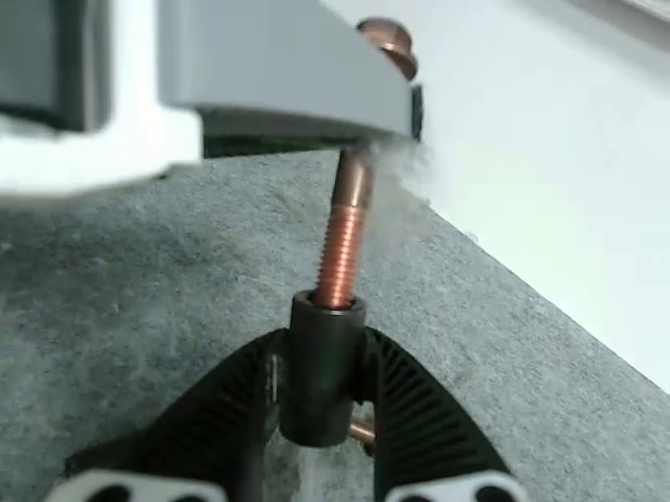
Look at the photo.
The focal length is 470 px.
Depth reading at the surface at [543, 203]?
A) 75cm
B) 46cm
B)
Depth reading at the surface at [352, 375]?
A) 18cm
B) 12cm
B)
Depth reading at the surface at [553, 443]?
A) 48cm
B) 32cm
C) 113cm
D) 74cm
B)
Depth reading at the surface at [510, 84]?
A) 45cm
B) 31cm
A)
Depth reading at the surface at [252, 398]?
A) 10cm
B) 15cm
A)
